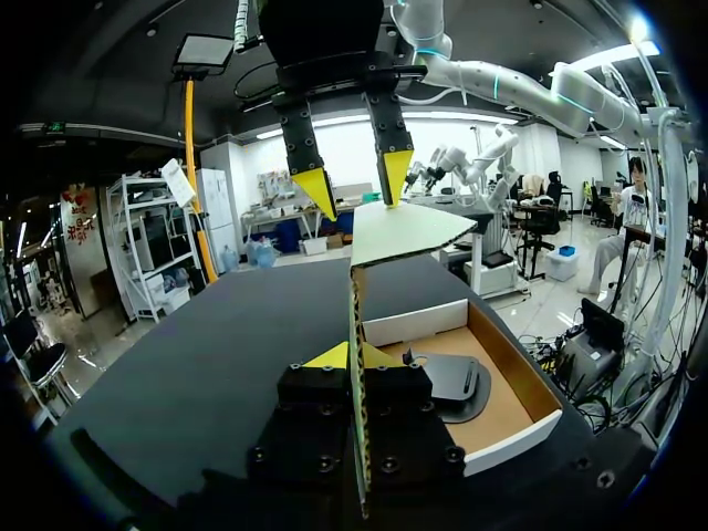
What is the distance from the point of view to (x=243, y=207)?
445.4 cm

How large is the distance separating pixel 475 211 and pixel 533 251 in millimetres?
1181

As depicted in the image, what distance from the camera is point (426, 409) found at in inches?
2.52

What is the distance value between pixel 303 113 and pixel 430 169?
144.6 centimetres

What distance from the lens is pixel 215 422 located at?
0.17 meters

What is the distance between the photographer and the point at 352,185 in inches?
180.96

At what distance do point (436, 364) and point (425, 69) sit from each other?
0.24 meters

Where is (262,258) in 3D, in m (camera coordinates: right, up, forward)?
(-1.550, 0.029, 3.680)

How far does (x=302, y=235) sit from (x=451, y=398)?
14.955 ft

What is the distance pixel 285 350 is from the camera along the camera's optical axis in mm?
293

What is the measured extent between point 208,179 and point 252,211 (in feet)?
4.01

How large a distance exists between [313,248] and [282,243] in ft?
2.39

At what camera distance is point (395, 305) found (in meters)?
0.38

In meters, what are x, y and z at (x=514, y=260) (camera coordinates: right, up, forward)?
(1.302, -0.004, 1.599)

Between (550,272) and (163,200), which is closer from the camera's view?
(550,272)

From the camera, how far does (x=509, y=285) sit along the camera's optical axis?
162.0 centimetres

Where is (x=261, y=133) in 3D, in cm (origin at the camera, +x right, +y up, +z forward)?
(-202.8, 272.8, 420.8)

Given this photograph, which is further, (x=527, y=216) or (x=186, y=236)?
(x=186, y=236)

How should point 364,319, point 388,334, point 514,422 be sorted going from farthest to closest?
point 364,319 > point 388,334 > point 514,422

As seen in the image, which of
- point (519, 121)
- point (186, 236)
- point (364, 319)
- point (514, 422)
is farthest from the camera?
point (519, 121)

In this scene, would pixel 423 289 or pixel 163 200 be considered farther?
pixel 163 200

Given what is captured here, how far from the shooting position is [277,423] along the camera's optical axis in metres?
0.06

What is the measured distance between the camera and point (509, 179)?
140.1 centimetres
